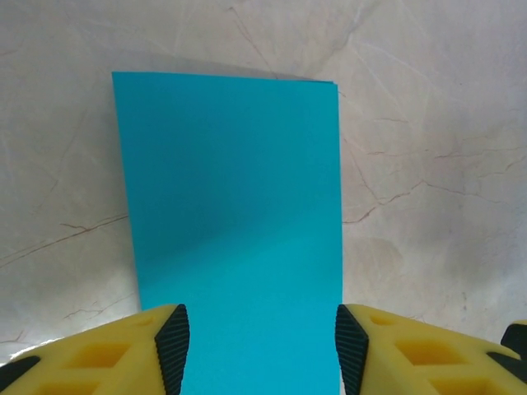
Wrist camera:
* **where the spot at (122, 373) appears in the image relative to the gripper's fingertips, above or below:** below
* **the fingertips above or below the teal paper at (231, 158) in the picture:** below
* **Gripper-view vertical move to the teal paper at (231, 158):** up
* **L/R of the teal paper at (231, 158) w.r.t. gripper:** left
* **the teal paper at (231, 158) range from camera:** 12.5 centimeters
